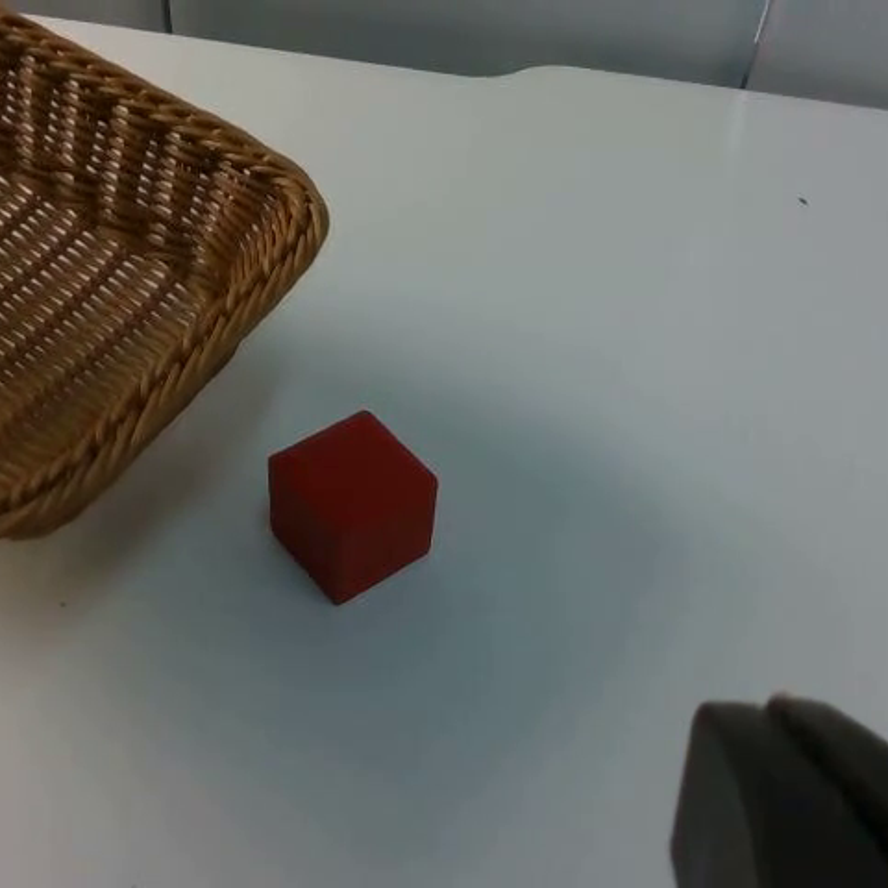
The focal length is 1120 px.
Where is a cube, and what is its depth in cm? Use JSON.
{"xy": [352, 505], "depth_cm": 43.9}
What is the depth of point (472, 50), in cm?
80.9
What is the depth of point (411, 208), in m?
0.653
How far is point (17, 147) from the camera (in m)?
0.567
